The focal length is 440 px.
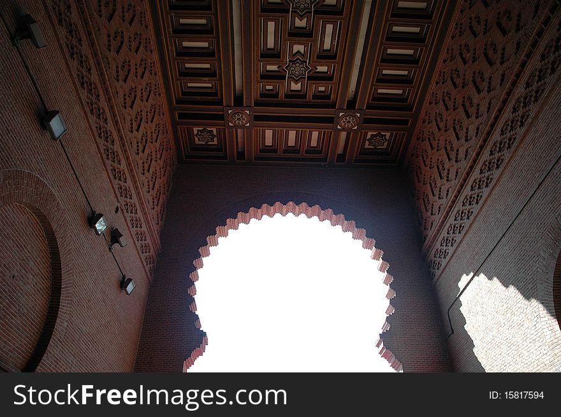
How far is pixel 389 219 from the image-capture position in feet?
27.2

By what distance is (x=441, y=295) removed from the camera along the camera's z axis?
712cm

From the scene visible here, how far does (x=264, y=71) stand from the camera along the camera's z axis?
7.51 metres

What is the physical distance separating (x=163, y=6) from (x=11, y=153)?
4.07 metres

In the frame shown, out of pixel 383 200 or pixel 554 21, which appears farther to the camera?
pixel 383 200

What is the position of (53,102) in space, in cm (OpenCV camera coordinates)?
(-207, -97, 405)

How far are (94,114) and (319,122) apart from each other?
4.31 metres

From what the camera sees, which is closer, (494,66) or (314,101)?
(494,66)

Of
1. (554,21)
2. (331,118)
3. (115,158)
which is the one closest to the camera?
(554,21)

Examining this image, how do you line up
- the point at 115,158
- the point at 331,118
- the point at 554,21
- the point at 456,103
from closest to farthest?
the point at 554,21, the point at 115,158, the point at 456,103, the point at 331,118

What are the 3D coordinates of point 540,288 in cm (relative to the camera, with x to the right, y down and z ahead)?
(269, 83, 459)

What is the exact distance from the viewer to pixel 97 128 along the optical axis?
510 cm

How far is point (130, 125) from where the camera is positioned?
6098 mm

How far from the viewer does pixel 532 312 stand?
15.4 feet

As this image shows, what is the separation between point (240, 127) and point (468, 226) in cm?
428

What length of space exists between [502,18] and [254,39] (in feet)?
11.4

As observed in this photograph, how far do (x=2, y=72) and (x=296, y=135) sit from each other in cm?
584

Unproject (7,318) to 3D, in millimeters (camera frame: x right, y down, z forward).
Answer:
(-2182, 878, 3557)

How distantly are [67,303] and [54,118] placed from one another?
70.4 inches

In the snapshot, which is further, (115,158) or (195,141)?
(195,141)

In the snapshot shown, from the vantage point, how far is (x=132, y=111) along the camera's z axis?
6152 millimetres

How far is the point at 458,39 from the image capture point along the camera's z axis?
6.62m

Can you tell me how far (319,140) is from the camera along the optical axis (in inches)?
342
